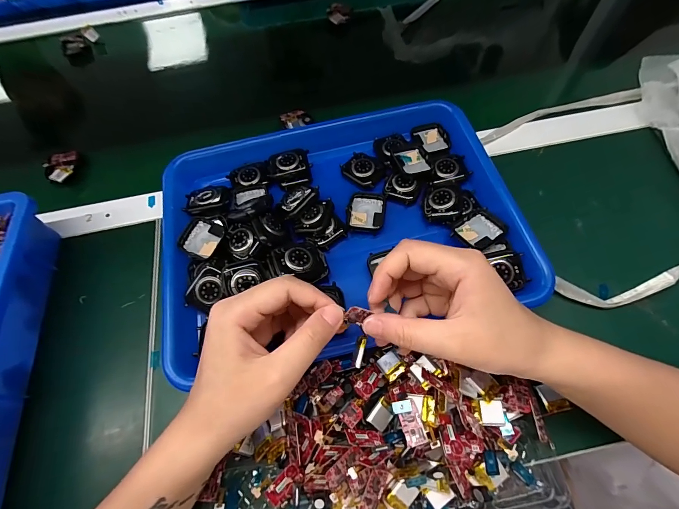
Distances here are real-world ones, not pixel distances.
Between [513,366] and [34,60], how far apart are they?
1.59 m

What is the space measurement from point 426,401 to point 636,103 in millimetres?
442

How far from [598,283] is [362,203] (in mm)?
238

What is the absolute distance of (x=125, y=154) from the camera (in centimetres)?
143.2

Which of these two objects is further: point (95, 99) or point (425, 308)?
point (95, 99)

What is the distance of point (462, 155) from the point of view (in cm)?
35.4

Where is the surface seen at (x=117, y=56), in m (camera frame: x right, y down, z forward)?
(-0.898, -0.803, 1.344)

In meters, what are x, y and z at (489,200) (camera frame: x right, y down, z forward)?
(0.147, -0.053, 0.327)

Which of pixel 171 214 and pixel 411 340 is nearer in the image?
pixel 411 340

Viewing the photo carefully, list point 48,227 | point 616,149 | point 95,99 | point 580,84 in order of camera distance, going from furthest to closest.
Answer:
point 95,99
point 580,84
point 616,149
point 48,227

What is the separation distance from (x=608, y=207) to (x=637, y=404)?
228mm

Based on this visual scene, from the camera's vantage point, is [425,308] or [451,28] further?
[451,28]

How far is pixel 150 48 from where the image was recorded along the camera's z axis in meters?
1.55

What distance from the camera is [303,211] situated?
32.6 centimetres

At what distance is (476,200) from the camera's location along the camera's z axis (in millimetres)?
334

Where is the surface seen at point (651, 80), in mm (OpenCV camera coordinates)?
(374, -208, 398)

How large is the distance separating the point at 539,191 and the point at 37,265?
51.9 centimetres

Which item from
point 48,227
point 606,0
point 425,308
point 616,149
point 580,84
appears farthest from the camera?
point 580,84

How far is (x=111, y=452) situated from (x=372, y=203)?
318mm

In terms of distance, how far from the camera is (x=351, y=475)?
0.23m

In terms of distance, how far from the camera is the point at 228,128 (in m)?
1.72

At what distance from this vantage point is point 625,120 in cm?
39.9

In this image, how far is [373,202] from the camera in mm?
339
